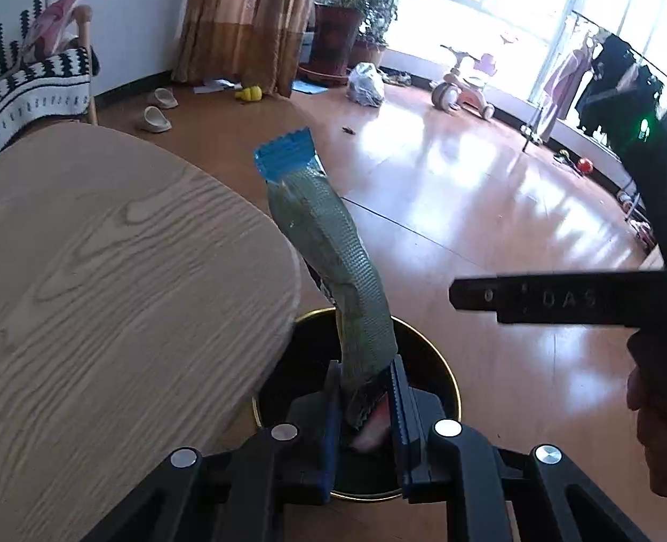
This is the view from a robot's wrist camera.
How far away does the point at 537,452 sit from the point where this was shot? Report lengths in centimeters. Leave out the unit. 5.6
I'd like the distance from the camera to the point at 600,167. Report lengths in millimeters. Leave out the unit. 2125
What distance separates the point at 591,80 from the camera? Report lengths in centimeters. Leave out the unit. 149.9
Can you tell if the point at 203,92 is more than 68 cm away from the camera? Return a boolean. True
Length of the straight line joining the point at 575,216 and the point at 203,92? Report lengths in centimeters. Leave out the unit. 231.3
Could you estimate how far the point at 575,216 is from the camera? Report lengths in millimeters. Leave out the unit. 1502
